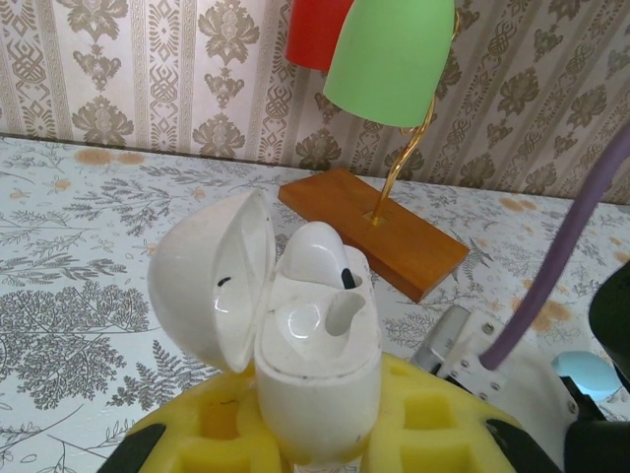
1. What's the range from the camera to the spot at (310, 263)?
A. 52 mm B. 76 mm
B. 76 mm
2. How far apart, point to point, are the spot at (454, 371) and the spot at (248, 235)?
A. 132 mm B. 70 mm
A. 132 mm
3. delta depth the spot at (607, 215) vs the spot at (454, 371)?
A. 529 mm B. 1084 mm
A. 529 mm
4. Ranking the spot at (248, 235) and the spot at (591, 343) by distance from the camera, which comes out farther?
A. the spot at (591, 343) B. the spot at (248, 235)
A. the spot at (591, 343)
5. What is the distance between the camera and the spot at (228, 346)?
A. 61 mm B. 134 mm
A. 61 mm
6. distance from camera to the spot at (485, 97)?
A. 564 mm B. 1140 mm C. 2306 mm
A. 564 mm
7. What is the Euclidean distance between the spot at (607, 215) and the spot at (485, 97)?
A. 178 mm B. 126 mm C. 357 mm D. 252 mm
C. 357 mm
